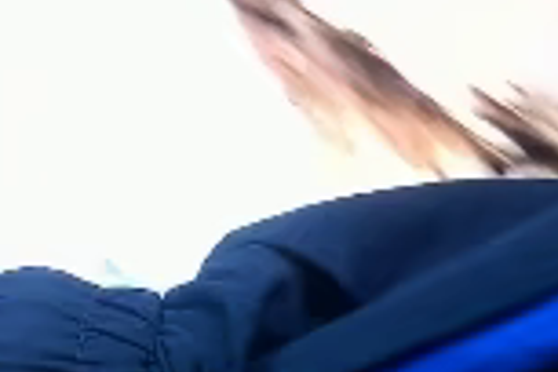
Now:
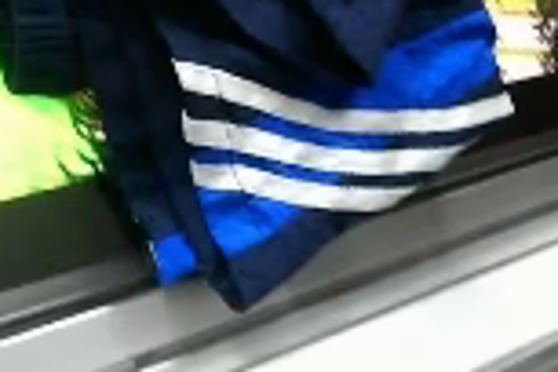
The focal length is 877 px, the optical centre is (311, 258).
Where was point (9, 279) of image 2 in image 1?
out of view
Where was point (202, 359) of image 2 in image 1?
out of view
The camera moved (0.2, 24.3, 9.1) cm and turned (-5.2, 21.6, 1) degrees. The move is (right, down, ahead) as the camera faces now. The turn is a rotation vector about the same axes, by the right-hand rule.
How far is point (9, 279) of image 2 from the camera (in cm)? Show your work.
In image 1: out of view, so can't triangulate
Estimated depth ≈ 33.7 cm
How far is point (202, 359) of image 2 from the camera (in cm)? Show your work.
In image 1: out of view, so can't triangulate
Estimated depth ≈ 37.9 cm
